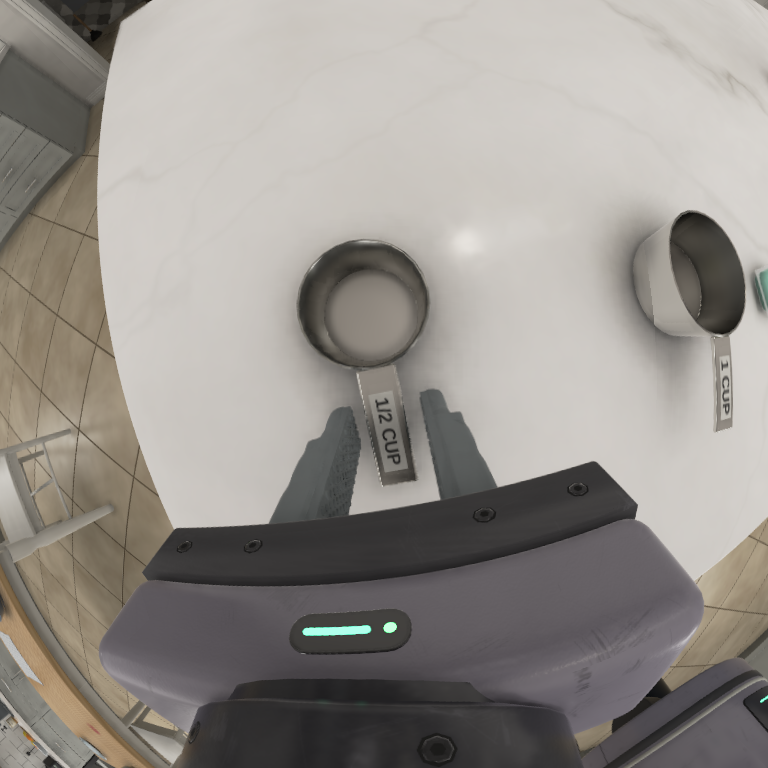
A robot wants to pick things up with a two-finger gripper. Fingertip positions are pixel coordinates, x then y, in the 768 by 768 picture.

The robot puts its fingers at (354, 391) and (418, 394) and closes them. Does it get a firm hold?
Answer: Yes

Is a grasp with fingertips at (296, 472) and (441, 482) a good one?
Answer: No

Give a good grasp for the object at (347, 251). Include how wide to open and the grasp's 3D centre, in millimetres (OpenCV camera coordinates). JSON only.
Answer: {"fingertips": [[311, 361], [444, 332]], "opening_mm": 80, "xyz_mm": [-4, -22, 199]}

